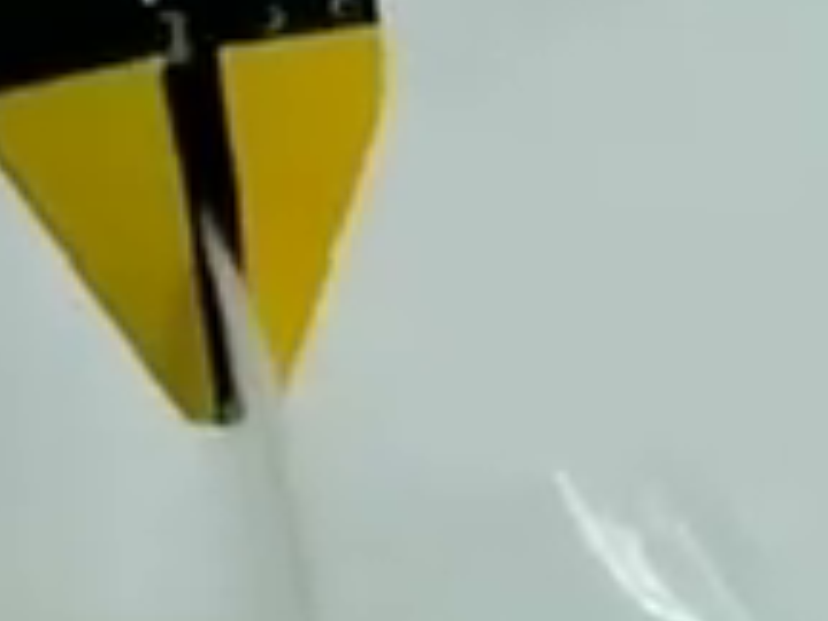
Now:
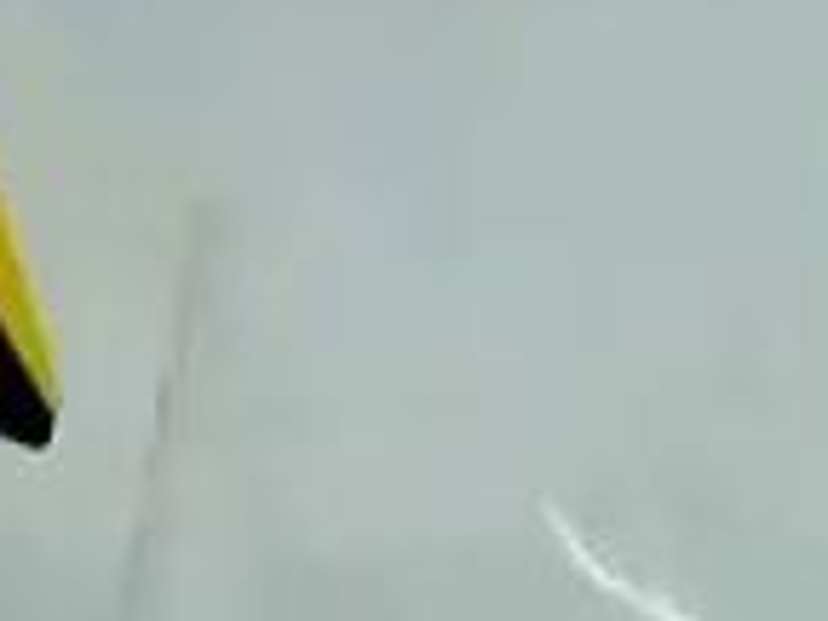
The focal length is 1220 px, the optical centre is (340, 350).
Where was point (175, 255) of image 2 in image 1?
hidden
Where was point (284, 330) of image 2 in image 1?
[401, 230]
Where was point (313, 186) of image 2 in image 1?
[450, 103]
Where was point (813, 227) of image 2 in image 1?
out of view
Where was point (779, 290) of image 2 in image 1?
out of view
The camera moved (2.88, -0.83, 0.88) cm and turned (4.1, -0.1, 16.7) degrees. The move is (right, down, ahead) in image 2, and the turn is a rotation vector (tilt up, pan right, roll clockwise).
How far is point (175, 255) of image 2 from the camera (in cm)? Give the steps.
In image 1: hidden, so can't triangulate
Depth by eye ≈ 40.6 cm
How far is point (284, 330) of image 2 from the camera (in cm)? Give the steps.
In image 1: (401, 230)
Lens distortion: small
Without the rotation = (401, 230) rotated by (-4.1, 0.1, -16.7) degrees = (379, 304)
Shift in x = 379 - 284 = 95 px
Pixels from centre = 379 - 340 = 39 px
Depth = (focal length * move right - pixels from centre * move ahead) / shift = (1220 * 2.88 - 39 * 0.88) / 95 = (3513.6 - 34.32) / 95 = 3479.28 / 95 = 36.6 cm
